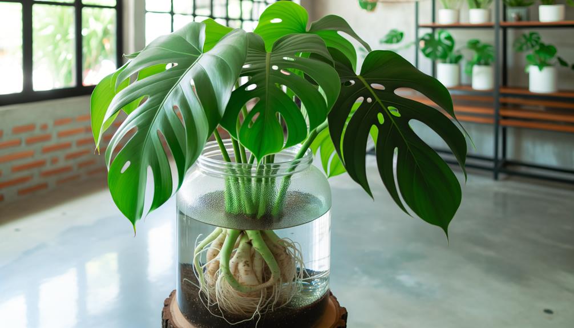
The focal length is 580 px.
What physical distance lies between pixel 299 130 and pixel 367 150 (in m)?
4.75

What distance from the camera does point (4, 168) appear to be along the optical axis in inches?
143

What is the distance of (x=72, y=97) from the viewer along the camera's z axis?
164 inches

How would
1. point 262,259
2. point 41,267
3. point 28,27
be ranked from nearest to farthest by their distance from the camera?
point 262,259 → point 41,267 → point 28,27

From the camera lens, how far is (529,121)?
15.0ft

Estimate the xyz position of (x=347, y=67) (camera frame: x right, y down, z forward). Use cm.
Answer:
(11, -18, 108)

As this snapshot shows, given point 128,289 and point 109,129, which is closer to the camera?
point 128,289

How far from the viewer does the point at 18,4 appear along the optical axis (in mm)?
3627

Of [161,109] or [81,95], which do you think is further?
[81,95]

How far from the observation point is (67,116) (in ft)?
13.3

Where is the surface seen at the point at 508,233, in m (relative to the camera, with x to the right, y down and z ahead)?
(1.24, 0.39, 3.28)

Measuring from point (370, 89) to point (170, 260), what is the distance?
1.97 meters

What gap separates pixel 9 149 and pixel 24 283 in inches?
56.3

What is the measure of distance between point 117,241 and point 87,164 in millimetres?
1427

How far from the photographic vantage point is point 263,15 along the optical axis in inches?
45.7

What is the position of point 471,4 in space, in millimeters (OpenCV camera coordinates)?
(1517, -1309, 4789)

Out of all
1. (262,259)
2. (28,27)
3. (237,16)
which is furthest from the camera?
(237,16)

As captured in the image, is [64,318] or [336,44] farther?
[64,318]

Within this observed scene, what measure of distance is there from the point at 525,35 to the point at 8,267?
3845 mm

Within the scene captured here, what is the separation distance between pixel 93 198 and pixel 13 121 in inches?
26.8

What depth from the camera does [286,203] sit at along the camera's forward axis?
3.56ft

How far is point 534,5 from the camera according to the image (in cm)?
475

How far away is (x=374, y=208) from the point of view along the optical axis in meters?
3.73
